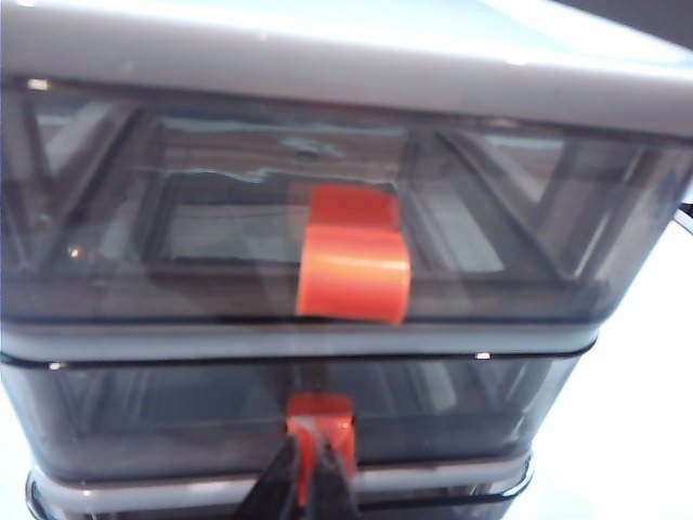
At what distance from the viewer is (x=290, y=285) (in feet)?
0.310

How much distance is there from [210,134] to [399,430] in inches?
3.36

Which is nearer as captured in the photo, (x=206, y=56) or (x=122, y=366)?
(x=206, y=56)

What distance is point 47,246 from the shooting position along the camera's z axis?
84mm

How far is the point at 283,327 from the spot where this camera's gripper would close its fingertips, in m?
0.025

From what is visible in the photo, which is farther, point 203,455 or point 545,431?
point 545,431

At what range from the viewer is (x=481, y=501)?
0.469 ft

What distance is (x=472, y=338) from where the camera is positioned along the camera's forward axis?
0.110 meters

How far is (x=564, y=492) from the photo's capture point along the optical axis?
19.5 cm

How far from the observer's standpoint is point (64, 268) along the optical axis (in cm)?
8.7

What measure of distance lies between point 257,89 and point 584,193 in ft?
0.206

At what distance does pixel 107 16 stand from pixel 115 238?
0.036 meters

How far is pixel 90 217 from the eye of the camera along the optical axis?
8.4 centimetres

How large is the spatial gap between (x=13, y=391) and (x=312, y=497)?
0.066m

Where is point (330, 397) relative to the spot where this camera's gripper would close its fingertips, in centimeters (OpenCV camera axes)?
(0.4, -0.7, 1.8)

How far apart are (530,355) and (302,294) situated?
62 millimetres

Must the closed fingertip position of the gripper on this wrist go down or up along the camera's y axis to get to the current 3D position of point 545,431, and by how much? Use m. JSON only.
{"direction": "down", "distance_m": 0.037}

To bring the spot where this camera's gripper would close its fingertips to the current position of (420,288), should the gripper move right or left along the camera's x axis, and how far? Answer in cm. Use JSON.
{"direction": "right", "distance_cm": 2.3}

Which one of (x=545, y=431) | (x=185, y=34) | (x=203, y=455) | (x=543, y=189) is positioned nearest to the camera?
(x=185, y=34)

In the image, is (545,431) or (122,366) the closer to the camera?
(122,366)

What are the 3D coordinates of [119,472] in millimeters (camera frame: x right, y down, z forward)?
(-54, 49, 114)

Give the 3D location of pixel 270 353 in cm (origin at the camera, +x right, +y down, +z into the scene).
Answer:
(-1.8, 1.9, 10.2)

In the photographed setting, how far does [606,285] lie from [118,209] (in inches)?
3.89

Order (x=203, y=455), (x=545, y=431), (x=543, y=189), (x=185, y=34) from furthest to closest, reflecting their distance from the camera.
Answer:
1. (x=545, y=431)
2. (x=203, y=455)
3. (x=543, y=189)
4. (x=185, y=34)

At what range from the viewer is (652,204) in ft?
0.317

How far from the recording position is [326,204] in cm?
8.7

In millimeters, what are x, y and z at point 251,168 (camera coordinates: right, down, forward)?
(-17, -16, 82)
